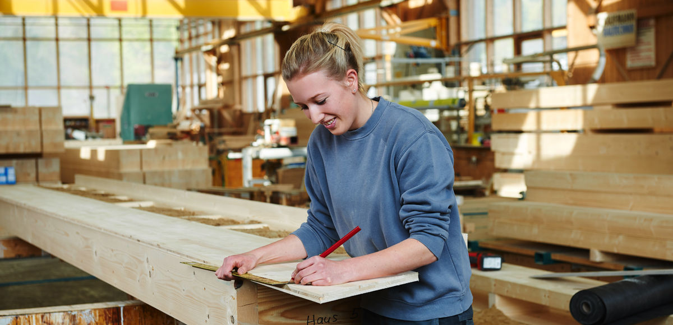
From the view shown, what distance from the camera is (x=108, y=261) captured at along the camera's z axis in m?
2.81

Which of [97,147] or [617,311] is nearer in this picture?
[617,311]

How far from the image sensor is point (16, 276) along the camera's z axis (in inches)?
364

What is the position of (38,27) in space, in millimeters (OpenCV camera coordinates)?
(-12308, -5603, 27281)

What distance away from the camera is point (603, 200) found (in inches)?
179

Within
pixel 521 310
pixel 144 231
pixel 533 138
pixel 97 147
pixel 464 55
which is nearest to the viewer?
pixel 144 231

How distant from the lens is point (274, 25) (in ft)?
57.4

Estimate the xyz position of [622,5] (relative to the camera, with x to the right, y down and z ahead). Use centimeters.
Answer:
(352, -194, 813)

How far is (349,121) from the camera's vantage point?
5.70 ft

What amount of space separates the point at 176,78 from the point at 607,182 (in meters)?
18.3

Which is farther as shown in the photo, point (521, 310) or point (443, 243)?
point (521, 310)

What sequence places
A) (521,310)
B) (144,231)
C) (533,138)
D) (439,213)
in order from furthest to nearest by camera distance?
(533,138), (521,310), (144,231), (439,213)

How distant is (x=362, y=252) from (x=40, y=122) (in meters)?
5.73

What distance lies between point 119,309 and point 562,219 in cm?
308

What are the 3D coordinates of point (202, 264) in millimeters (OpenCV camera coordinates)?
(-407, 310, 2008)

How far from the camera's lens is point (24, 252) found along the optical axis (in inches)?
188

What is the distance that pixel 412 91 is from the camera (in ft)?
43.4

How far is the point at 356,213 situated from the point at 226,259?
386 millimetres

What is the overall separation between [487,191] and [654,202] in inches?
151

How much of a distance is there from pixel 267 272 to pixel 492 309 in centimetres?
224

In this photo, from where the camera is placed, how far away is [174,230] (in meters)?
2.78

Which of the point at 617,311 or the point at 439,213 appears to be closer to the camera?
the point at 439,213

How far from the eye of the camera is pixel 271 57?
2250cm
